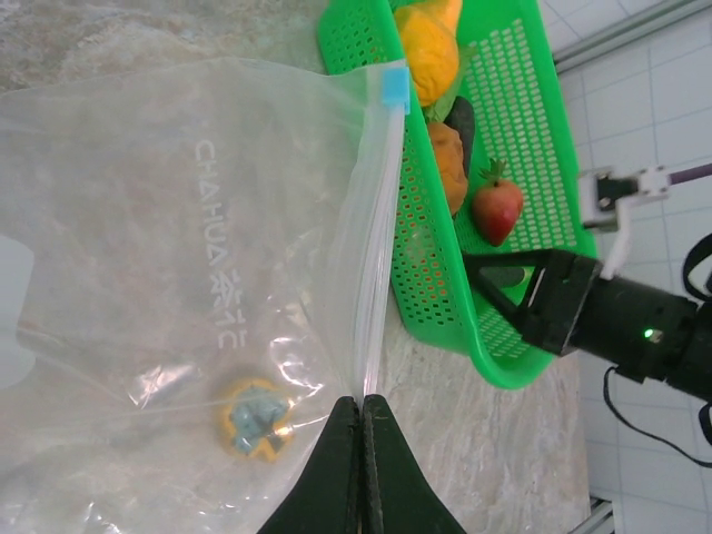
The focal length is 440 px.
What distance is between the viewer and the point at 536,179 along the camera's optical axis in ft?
1.573

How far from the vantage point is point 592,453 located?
2.257ft

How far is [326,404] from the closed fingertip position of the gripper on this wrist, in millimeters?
241

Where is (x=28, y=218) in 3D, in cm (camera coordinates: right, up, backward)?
(-16.6, 2.6, -21.9)

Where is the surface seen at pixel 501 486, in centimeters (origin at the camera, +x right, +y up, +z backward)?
(16.0, -23.7, -47.2)

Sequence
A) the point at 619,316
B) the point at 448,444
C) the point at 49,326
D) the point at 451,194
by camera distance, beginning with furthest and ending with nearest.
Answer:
1. the point at 448,444
2. the point at 451,194
3. the point at 619,316
4. the point at 49,326

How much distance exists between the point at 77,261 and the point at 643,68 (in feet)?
2.671

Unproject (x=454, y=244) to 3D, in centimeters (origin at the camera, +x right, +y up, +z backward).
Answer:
(6.8, 1.7, -29.6)

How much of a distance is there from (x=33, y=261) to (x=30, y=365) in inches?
2.03

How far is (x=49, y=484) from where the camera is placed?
0.696 feet

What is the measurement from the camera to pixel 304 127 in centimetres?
34.2

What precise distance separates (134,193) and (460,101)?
32.8cm

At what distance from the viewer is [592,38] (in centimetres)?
71.1

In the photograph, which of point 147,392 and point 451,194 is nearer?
point 147,392

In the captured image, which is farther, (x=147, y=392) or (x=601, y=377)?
(x=601, y=377)

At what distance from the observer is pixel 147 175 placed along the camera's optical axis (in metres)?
0.261

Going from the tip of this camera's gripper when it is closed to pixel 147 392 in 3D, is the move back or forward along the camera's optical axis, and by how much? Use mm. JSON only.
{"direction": "forward", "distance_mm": 152}

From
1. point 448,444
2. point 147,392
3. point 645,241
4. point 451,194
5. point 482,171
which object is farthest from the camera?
point 645,241

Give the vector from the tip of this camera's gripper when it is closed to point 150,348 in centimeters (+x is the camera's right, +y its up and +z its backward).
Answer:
(-11.9, -1.3, -15.5)

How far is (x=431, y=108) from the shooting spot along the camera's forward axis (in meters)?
0.403

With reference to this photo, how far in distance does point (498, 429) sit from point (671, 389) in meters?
0.323

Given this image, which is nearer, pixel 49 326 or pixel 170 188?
pixel 49 326

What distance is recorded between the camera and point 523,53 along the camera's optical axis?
1.487 ft

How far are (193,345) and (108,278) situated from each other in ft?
0.204

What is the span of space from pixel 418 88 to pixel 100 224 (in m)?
0.265

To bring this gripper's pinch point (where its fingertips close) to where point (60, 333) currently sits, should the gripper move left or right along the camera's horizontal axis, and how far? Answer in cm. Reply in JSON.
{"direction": "left", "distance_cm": 15.3}

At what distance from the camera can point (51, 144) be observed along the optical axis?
0.230m
